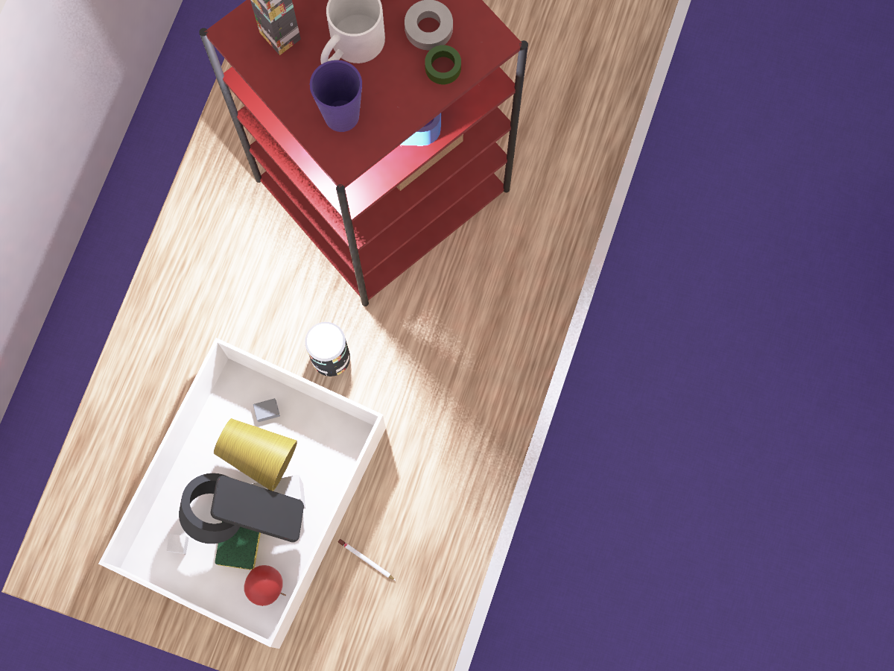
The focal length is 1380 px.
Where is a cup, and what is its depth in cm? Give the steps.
Pixel: (255, 452)
Endpoints: (243, 472), (264, 429)
Apparent span = √((264 - 243)² + (472 - 429)²) = 48 px
Real span ≈ 7.5 cm
Depth = focal length × real span / apparent span = 1380 × 7.5 / 48 = 215.6 cm
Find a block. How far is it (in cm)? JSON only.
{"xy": [266, 410], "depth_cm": 230.8}
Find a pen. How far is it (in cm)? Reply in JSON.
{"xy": [365, 559], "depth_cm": 226.3}
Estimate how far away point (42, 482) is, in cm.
292.4
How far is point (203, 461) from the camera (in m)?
2.307
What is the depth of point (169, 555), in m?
2.269
